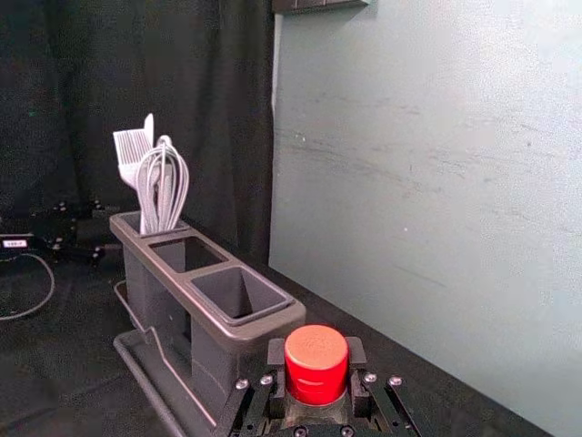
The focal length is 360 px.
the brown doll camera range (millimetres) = not in the image
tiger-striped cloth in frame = NO
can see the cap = YES
